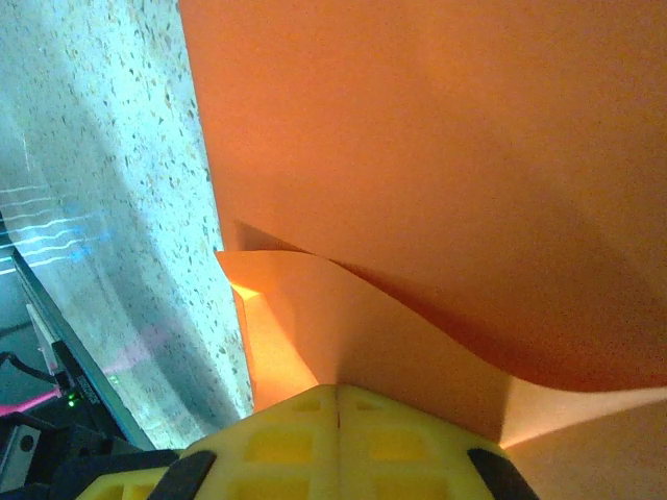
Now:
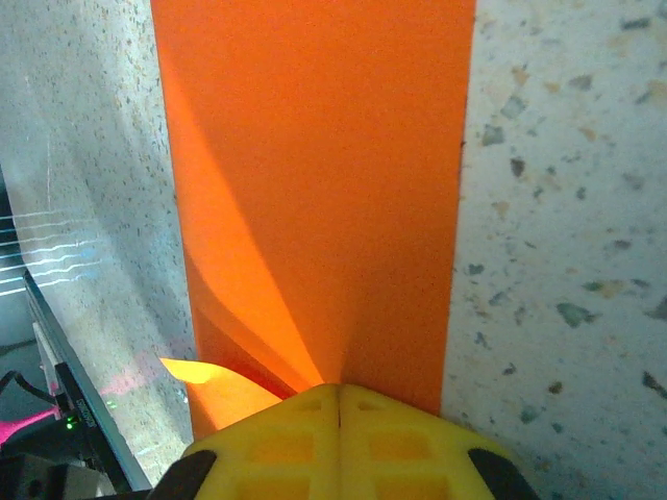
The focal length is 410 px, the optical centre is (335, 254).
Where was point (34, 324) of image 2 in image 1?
[28, 305]
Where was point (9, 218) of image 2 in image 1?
out of view
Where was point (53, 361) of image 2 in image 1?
[50, 340]
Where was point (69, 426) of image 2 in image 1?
[71, 404]
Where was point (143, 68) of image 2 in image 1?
out of view
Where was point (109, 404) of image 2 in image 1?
[113, 379]
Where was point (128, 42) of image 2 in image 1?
out of view
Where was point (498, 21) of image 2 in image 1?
out of view
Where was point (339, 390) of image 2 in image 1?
on the gripper
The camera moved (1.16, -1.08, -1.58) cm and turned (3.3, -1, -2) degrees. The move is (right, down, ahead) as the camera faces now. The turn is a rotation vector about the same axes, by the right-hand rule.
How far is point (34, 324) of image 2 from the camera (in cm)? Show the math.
Same point in image 1: (28, 305)
Lens distortion: small
Without the rotation = (28, 305) rotated by (-3.3, 1, 2) degrees = (35, 318)
Disparity in y = 318 - 324 = -6 px, too small to triangulate
Estimated depth ≈ 59.3 cm
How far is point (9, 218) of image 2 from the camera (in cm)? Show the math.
Same point in image 1: out of view, so can't triangulate
Estimated depth ≈ 54.7 cm
